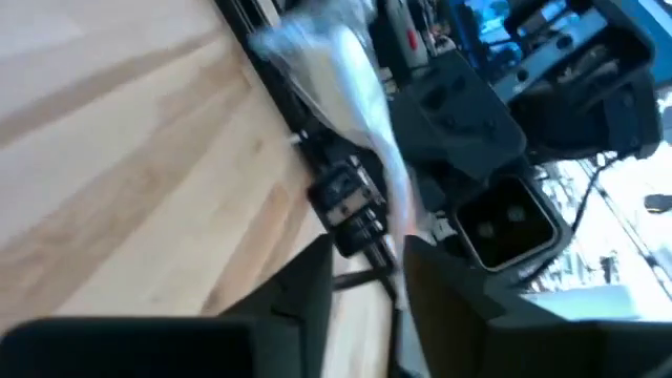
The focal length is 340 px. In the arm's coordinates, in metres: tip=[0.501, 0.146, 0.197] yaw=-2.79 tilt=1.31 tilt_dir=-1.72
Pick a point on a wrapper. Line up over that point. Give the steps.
Wrapper: at (352, 96)
Spot straight below the gripper: (31, 331)
Offset right in the picture ≈ -0.029 m (measured parallel to the ground, though from here the point appears right of the landing spot)
Offset up in the picture ≈ 0.036 m
Picture right, in the arm's axes = (cos(yaw), sin(yaw)) = (cos(-2.79), sin(-2.79)) = (-0.939, -0.344)
Picture up, in the arm's axes = (-sin(yaw), cos(yaw)) = (0.344, -0.939)
Move = offset right × picture right + offset up × picture up = -0.029 × (-0.939, -0.344) + 0.036 × (0.344, -0.939) = (0.040, -0.024) m
New position = tip + move = (0.501, 0.146) + (0.040, -0.024) = (0.541, 0.122) m
Distance to move = √(0.040² + (-0.024)²) = 0.047 m
Lined up before the move (within 0.02 m)? 0.047 ≥ 0.02, so no
